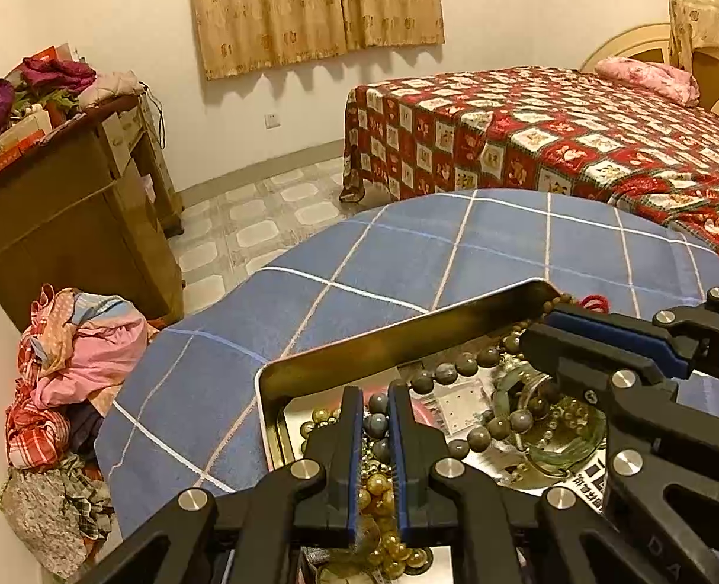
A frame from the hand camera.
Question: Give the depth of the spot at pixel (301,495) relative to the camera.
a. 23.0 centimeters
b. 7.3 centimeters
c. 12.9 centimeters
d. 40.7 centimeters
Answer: b

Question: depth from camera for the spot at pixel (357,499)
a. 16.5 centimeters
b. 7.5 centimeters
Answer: b

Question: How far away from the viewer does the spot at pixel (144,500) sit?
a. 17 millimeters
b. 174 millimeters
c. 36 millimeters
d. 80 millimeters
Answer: b

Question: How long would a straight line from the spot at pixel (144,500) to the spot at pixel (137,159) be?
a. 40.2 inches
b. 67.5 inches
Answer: b

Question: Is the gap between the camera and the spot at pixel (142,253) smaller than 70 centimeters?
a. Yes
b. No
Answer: b

